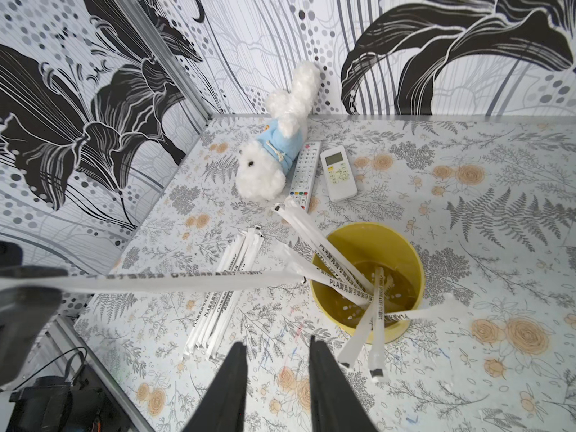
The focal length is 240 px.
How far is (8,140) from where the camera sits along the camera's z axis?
0.494 meters

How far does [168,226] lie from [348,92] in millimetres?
562

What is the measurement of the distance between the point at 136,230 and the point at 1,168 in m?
0.294

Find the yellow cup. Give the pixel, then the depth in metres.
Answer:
[370, 229], 0.288 metres

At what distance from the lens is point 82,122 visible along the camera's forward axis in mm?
593

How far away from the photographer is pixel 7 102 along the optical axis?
1.577 feet

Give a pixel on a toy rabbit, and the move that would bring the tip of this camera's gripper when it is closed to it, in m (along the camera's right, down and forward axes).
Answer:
(264, 175), offset (-0.045, -0.127, 0.400)

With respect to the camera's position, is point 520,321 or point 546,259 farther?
point 546,259

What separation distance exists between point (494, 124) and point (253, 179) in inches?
18.04

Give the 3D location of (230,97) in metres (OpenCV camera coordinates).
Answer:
(-0.184, -0.353, 0.768)

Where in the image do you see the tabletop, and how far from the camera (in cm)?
[496, 373], 30.4 cm

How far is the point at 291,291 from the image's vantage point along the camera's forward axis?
0.441m

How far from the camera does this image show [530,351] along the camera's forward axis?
303 millimetres

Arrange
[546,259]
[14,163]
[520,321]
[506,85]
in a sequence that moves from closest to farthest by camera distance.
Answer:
[520,321], [546,259], [506,85], [14,163]

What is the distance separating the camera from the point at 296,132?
1.569 feet

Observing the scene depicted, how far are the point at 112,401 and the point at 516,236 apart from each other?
735 mm

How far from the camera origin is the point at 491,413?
0.290 m

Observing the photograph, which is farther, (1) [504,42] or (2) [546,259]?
(1) [504,42]

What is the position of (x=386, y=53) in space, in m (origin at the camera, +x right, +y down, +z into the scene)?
(0.191, -0.297, 0.482)

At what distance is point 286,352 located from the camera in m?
0.396
